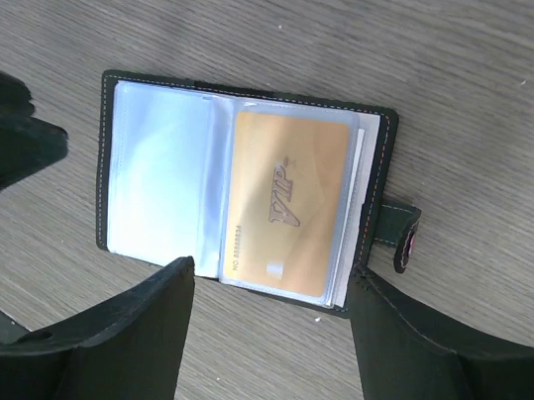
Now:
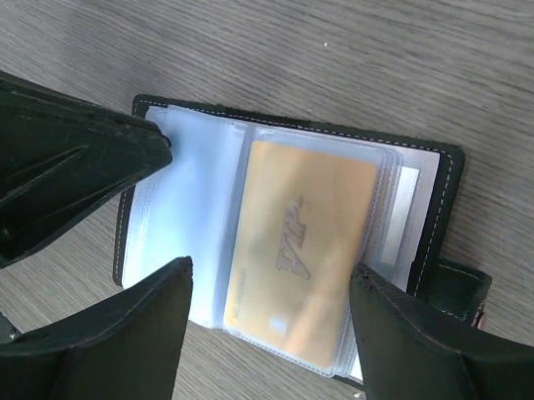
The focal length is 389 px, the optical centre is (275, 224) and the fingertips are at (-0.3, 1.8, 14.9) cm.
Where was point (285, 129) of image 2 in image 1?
[263, 100]
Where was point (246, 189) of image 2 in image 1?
[234, 155]
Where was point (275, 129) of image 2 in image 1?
[255, 100]
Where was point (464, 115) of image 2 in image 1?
[393, 88]
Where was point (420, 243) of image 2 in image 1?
[368, 188]
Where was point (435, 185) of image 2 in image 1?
[377, 141]
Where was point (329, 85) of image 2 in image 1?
[284, 62]
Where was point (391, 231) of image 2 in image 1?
[351, 179]
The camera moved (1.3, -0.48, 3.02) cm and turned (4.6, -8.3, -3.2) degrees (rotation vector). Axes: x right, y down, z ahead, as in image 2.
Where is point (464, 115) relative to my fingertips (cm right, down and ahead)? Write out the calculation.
Match in image 1: (393, 88)
Lens distortion: small
With the camera's turn undone = (393, 88) rotated by (-4.6, 8.3, 3.2) degrees = (461, 124)
Disparity in y = 124 - 115 = 9 px, too small to triangulate
Estimated depth ≈ 13.4 cm
Right of the camera = (x - centre x) × depth / focal length = (464 - 275) × 13.4 / 389 = 6.5 cm
Down from the camera = (y - centre y) × depth / focal length = (115 - 224) × 13.4 / 389 = -3.8 cm
Offset = (right, down, depth) - fingertips = (6.5, -3.8, 13.4) - (-0.3, 1.8, 14.9) = (6.8, -5.6, -1.5) cm
If I closed now, would that point be between the fingertips? no
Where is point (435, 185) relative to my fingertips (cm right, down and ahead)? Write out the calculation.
Match in image 1: (377, 141)
Lens distortion: small
With the camera's turn undone = (377, 141) rotated by (-4.6, 8.3, 3.2) degrees = (442, 177)
Disparity in y = 177 - 185 = -8 px, too small to triangulate
Estimated depth ≈ 13.6 cm
Right of the camera = (x - centre x) × depth / focal length = (435 - 275) × 13.6 / 389 = 5.6 cm
Down from the camera = (y - centre y) × depth / focal length = (185 - 224) × 13.6 / 389 = -1.4 cm
Offset = (right, down, depth) - fingertips = (5.6, -1.4, 13.6) - (-0.3, 1.8, 14.9) = (5.9, -3.2, -1.3) cm
If I closed now, would that point be between the fingertips? no
